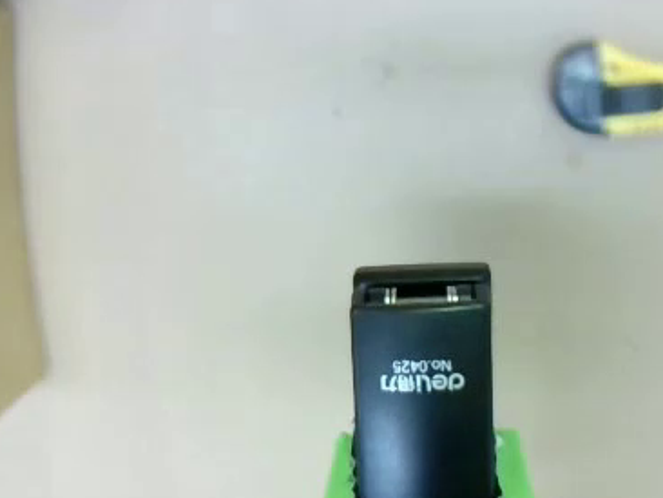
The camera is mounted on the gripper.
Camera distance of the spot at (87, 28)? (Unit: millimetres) 277 mm
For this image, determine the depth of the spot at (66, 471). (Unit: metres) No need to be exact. 0.34 m
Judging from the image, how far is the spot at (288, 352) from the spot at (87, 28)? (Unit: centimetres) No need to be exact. 18 cm
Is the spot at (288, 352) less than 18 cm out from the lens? no
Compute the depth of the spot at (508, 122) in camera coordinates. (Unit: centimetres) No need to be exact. 26 cm
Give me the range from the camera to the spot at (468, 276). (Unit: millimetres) 129 mm
